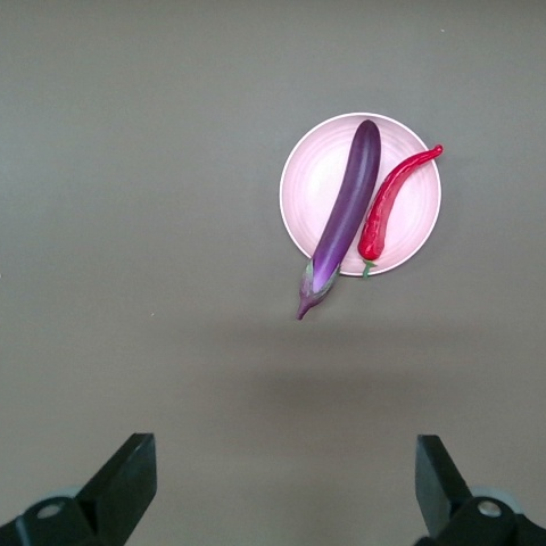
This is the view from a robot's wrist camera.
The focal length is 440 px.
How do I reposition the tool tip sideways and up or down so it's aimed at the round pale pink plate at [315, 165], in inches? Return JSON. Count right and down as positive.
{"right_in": 0.4, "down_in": -6.6}
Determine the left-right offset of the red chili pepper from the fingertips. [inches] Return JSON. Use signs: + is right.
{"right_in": 3.1}
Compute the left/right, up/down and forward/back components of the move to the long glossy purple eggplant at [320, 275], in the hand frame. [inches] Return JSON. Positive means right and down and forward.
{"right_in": 0.6, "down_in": -1.3, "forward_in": 14.6}
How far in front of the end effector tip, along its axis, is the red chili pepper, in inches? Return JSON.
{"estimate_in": 15.2}
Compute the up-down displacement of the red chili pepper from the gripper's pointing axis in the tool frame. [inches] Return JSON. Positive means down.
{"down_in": -2.7}
